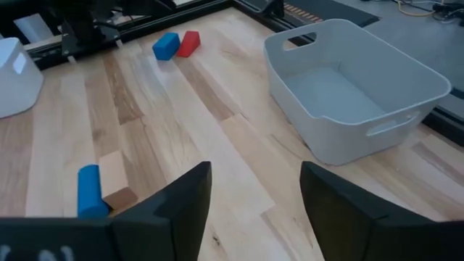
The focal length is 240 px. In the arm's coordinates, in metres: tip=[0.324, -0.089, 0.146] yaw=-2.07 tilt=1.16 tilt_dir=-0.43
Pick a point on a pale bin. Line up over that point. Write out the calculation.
Pale bin: at (355, 87)
Going straight down, the gripper lands: below the picture
Offset right in the picture ≈ 0.156 m
Offset up in the picture ≈ 0.242 m
Picture right, in the arm's axes = (cos(yaw), sin(yaw)) = (cos(-2.07), sin(-2.07)) = (-0.479, -0.878)
Picture up, in the arm's axes = (-sin(yaw), cos(yaw)) = (0.878, -0.479)
Move = offset right * picture right + offset up * picture up = 0.156 * (-0.479, -0.878) + 0.242 * (0.878, -0.479) = (0.138, -0.253) m
New position = tip + move = (0.324, -0.089) + (0.138, -0.253) = (0.462, -0.342) m
Length of the move = sqrt(0.138^2 + (-0.253)^2) = 0.288 m
Lined up before moving (within 0.02 m)? 0.288 >= 0.02, so no
